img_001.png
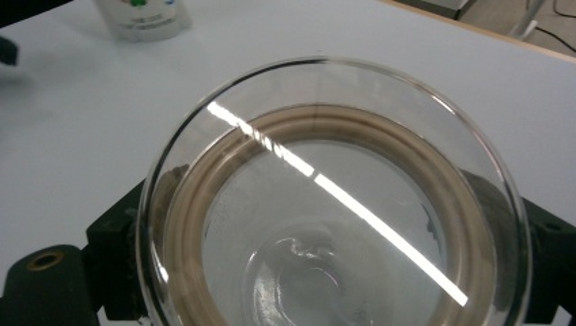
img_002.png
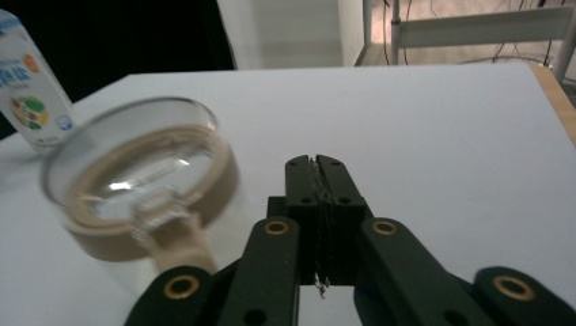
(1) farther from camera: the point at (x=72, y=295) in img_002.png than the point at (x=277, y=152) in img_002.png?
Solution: no
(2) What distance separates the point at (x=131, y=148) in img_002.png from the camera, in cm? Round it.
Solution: 16
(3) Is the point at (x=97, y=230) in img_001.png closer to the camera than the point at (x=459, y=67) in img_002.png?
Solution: yes
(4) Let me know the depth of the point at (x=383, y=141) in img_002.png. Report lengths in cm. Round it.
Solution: 28
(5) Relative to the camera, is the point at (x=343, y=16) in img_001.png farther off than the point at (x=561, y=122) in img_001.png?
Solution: yes
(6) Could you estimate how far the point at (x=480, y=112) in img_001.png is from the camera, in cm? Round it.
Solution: 24
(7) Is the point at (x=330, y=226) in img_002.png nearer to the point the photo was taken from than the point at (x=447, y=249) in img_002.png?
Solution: yes
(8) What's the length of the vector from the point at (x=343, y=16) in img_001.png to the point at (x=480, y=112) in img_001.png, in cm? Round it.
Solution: 19
